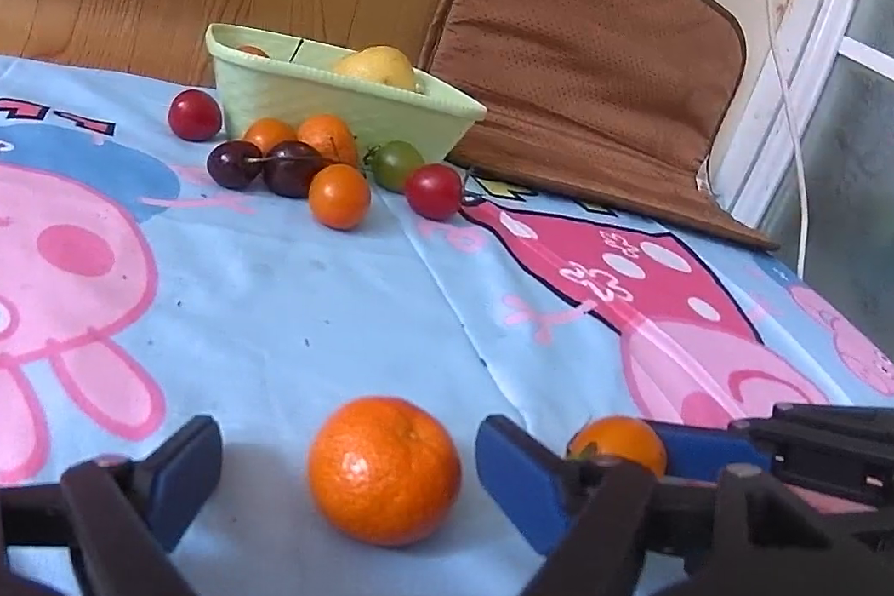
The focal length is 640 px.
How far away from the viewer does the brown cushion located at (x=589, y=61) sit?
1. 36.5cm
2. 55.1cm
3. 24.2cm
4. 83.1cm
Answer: 2. 55.1cm
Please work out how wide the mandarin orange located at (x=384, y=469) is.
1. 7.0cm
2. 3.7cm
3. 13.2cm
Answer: 2. 3.7cm
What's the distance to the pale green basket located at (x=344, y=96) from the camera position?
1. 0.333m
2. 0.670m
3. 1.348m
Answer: 1. 0.333m
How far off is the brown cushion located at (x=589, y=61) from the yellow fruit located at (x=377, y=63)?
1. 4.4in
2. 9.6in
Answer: 2. 9.6in
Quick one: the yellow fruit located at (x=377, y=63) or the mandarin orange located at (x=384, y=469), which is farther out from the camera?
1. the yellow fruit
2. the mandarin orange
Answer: 1. the yellow fruit
